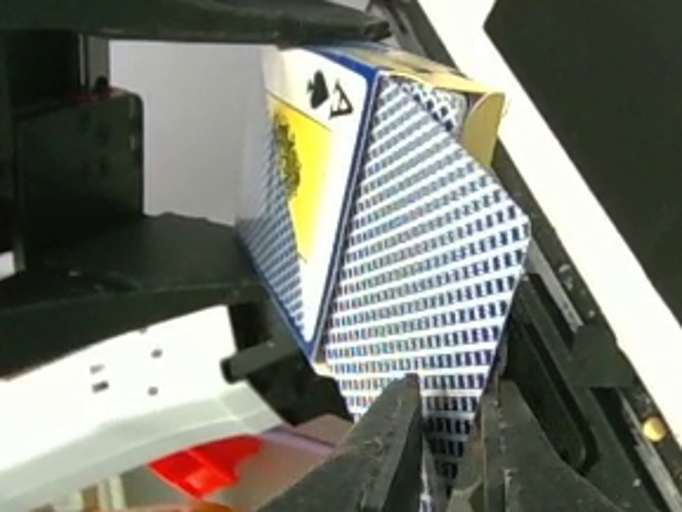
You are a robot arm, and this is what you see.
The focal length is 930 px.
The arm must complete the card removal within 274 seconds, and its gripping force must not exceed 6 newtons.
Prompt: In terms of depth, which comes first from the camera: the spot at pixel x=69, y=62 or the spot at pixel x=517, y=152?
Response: The spot at pixel x=69, y=62

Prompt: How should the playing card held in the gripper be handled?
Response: It should be gripped lightly and drawn out straight so that it does not bend or crease.

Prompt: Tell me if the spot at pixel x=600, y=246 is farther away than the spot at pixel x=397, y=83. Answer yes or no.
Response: Yes

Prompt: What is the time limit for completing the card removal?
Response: 274 seconds

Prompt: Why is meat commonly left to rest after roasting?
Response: Resting allows the juices to redistribute, so that less liquid is lost when the meat is carved.

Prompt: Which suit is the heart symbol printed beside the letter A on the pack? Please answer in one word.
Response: Spade

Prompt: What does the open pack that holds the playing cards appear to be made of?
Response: Thin printed cardboard

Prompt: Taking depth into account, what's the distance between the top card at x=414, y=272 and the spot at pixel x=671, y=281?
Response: 26 centimeters

